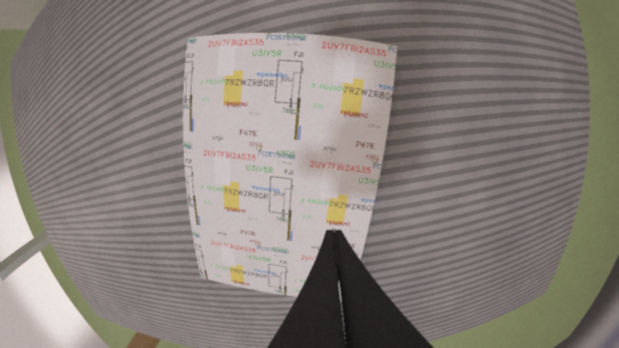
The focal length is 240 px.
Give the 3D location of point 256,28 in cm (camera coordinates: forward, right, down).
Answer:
(16.8, -4.4, -12.2)

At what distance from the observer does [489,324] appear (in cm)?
136.3

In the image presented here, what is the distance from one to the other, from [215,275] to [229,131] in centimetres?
16.2

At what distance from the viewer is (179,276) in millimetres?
263

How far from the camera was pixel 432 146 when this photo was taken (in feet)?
0.62

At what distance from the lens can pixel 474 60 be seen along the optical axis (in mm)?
160

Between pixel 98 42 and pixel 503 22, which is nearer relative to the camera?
pixel 503 22

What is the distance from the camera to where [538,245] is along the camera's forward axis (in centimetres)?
21.3

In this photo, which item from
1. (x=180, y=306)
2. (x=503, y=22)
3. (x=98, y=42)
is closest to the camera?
(x=503, y=22)

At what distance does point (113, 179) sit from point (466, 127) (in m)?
0.40

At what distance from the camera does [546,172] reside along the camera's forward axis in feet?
0.60

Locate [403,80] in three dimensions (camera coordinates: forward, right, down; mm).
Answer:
(174, 78, -77)

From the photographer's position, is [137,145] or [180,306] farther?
[180,306]

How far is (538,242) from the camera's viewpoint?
0.694ft

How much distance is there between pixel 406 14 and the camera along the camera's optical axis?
155 mm

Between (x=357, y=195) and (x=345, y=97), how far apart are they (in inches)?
3.11

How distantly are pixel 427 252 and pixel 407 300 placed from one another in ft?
0.25
